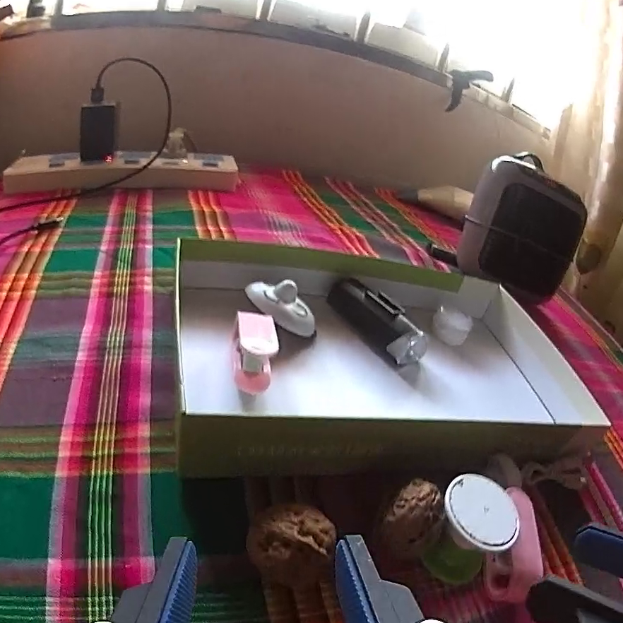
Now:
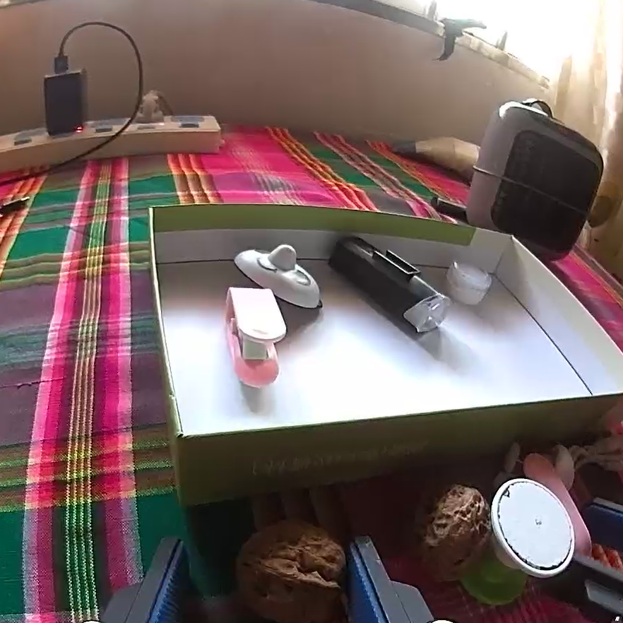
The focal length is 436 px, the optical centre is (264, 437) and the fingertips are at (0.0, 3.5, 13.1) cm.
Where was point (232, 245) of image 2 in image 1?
[243, 277]
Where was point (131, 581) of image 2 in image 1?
[142, 544]
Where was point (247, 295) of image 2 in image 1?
[251, 319]
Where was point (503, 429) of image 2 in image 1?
[468, 444]
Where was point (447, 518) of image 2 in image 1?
[405, 501]
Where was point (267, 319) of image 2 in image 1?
[264, 337]
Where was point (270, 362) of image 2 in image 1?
[264, 374]
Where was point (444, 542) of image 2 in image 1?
[400, 519]
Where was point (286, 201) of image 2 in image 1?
[293, 242]
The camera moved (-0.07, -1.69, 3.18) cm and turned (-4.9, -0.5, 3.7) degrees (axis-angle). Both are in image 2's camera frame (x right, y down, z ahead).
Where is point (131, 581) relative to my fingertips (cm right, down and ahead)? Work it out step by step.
Same point in image 1: (142, 544)
Lens distortion: too large to triangulate
Depth by eye ≈ 12.1 cm
Right of the camera ≈ -4.0 cm
Down from the camera ≈ 4.3 cm
From the fingertips = (right, down, depth) - fingertips = (-4.0, 4.3, 12.1) - (0.0, 3.5, 13.1) = (-4.0, 0.8, -1.0) cm
Would closing now pinch that exact spot? maybe
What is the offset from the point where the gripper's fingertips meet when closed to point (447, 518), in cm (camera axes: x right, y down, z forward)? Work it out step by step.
Same point in image 1: (405, 501)
Lens distortion: large, but it mostly cancels out here
Corrected for the turn = (405, 501) rotated by (4.9, 0.5, -3.7) degrees = (411, 454)
Parallax in y = 454 - 518 = -64 px
Pixels from centre = 454 - 437 = 17 px
Depth = (focal length * move down - pixels from centre * move ahead) / parallax = (436 * (-1.69) - 17 * 3.18) / (-64) = (-736.84 - 54.06) / (-64) = -790.9 / (-64) = 12.4 cm
Right of the camera ≈ 5.6 cm
Down from the camera ≈ 2.5 cm
From the fingertips = (right, down, depth) - fingertips = (5.6, 2.5, 12.4) - (0.0, 3.5, 13.1) = (5.6, -1.0, -0.7) cm
Would closing now pinch that exact spot? no
